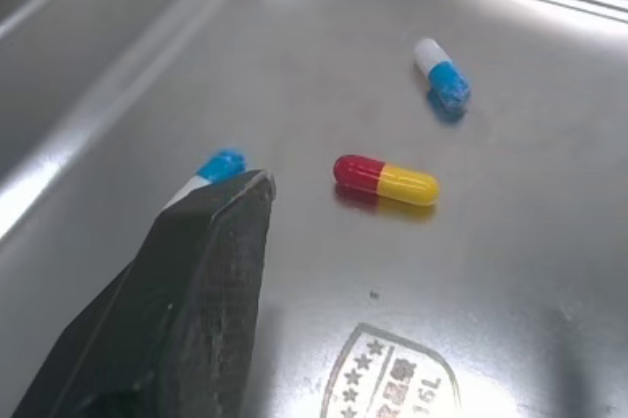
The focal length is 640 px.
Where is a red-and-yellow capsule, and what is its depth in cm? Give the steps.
Position in the image: (359, 173)
Edge pixels: (334, 166), (438, 194)
Size in the image = √((438 − 334)² + (194 − 166)²) = 108 px
Physical size ≈ 2.3 cm
Depth = focal length × physical size ÷ size in the image = 640 × 2.3 ÷ 108 = 13.6 cm
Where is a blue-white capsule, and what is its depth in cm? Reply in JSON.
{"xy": [449, 84], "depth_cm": 15.4}
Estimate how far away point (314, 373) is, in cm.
10.9
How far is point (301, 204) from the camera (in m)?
0.133
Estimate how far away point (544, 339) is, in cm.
11.5
